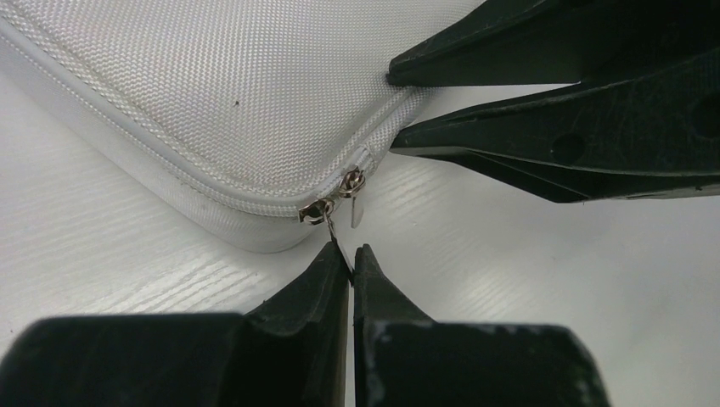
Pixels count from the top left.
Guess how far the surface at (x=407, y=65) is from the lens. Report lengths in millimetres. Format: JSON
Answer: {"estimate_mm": 138}
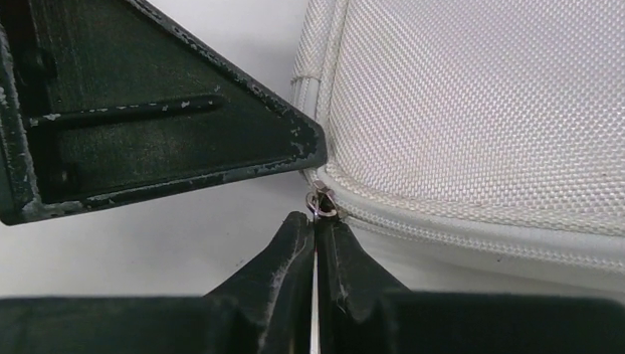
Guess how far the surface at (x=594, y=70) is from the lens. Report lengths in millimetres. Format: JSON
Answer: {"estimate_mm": 112}
